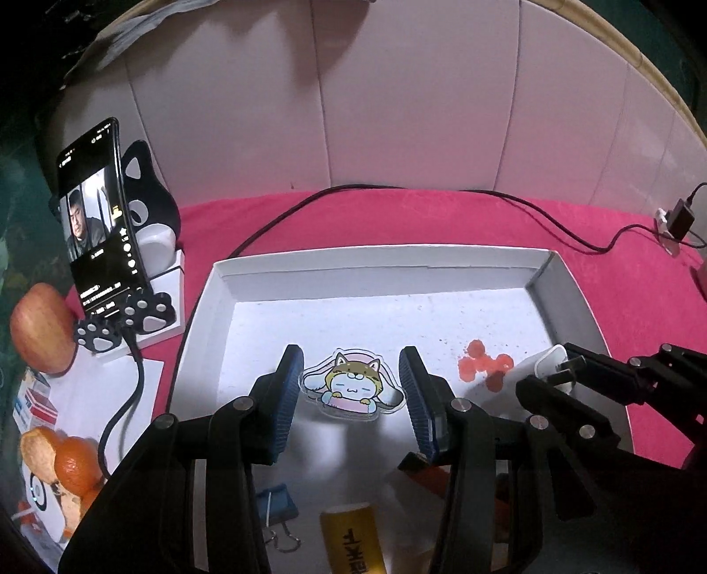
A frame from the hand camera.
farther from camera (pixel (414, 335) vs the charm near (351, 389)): Pixel (414, 335)
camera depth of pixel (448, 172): 26.9cm
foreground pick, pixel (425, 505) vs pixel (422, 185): Pixel (425, 505)
